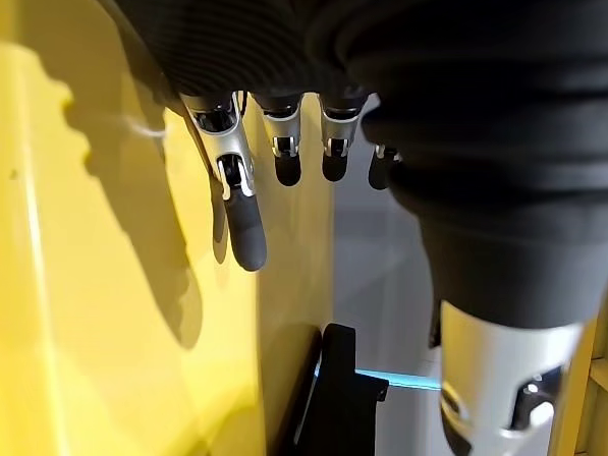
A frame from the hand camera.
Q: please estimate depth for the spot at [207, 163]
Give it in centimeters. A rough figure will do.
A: 14 cm
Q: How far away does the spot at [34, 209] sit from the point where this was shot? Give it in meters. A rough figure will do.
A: 0.07 m
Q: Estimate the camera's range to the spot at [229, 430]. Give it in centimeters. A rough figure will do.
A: 16 cm
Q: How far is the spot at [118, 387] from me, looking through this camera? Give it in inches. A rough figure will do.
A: 3 in
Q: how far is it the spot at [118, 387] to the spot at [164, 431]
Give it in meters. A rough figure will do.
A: 0.03 m
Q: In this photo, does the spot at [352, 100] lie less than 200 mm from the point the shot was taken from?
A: Yes
